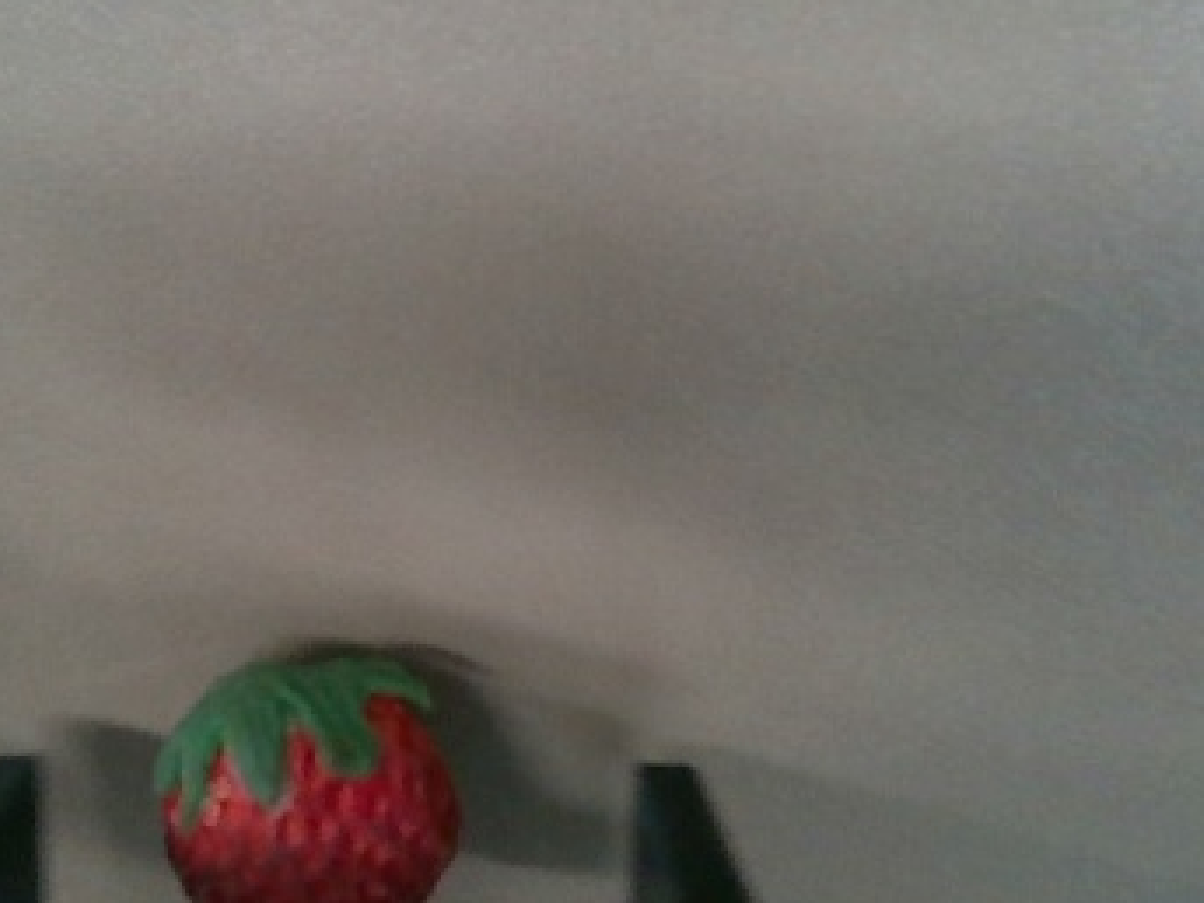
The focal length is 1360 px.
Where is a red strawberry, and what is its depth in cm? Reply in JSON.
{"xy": [306, 792], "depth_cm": 13.3}
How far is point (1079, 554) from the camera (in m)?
0.144
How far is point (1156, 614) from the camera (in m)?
0.145
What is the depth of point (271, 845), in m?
0.132
